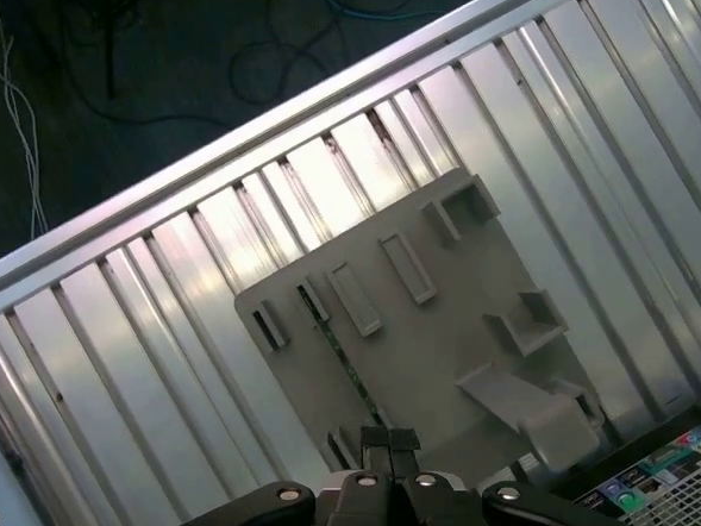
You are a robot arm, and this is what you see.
pixel <221, 155> distance to camera:
14.5 inches
depth to the ram at pixel <349, 365>:
13.9 inches
est. distance pixel <406, 406> to the ram at pixel <349, 365>:
2.1 inches
pixel <265, 474> depth:
14.0 inches
depth at pixel <515, 269>:
14.2 inches
